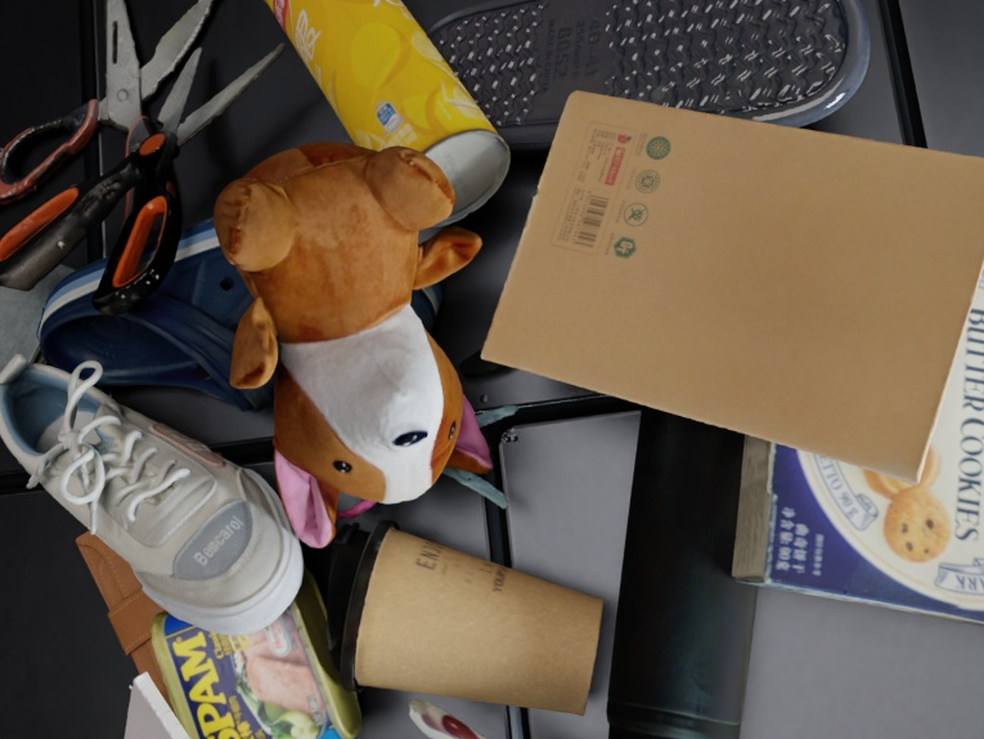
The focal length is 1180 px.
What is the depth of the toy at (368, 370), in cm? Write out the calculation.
Opposite edges: (282, 151), (325, 546)
Actual span across the view ≈ 19.7 cm
Apparent span = √((325 − 282)² + (546 − 151)²) = 397 px
Distance from the camera = focal length × actual span ÷ apparent span = 1180 × 19.7 ÷ 397 = 58.6 cm
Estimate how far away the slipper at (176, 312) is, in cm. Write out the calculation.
Opposite edges: (45, 302), (252, 302)
Actual span across the view ≈ 11.9 cm
Apparent span = 252 − 45 = 207 px
Distance from the camera = focal length × actual span ÷ apparent span = 1180 × 11.9 ÷ 207 = 67.8 cm
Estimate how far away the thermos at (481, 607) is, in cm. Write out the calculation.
Opposite edges: (326, 600), (601, 633)
Actual span across the view ≈ 14.7 cm
Apparent span = √((601 − 326)² + (633 − 600)²) = 277 px
Distance from the camera = focal length × actual span ÷ apparent span = 1180 × 14.7 ÷ 277 = 62.6 cm
